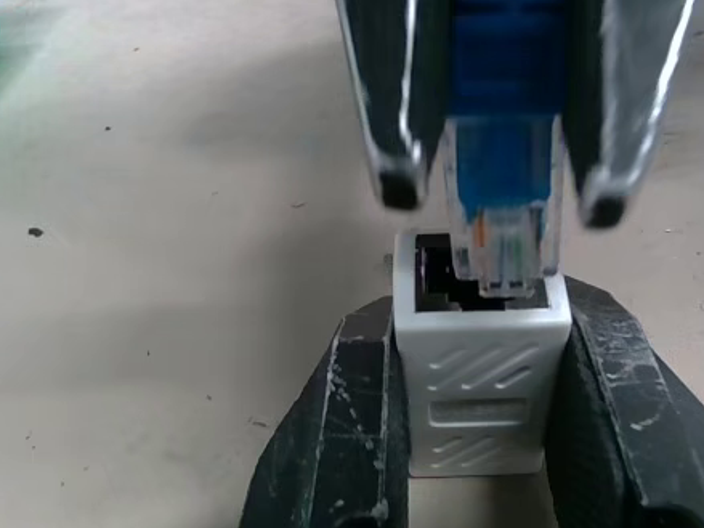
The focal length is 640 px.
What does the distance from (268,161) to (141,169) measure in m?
0.03

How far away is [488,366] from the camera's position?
76mm

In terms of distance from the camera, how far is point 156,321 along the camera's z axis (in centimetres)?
11.5

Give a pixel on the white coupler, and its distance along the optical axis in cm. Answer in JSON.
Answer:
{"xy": [477, 376], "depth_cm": 7.7}

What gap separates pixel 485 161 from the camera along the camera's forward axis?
0.07 m

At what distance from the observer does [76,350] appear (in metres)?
0.11

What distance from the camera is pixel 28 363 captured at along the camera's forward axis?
114mm

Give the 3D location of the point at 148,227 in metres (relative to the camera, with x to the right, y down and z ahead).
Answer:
(-0.042, -0.008, 0.134)

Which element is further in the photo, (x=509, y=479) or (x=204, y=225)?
(x=204, y=225)

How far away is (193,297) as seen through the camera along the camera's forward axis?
4.64 inches

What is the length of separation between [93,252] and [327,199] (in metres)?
0.05

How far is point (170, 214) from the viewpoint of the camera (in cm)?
13.6

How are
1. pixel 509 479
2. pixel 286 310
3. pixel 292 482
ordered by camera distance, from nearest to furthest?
pixel 292 482, pixel 509 479, pixel 286 310

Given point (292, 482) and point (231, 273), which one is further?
point (231, 273)

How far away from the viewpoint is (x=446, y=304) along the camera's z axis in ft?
0.25

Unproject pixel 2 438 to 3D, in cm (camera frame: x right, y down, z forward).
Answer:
(-5.5, 2.8, 10.4)

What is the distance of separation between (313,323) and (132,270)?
0.04 metres

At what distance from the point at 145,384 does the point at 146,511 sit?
2.2 cm

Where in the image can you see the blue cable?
[507, 219]
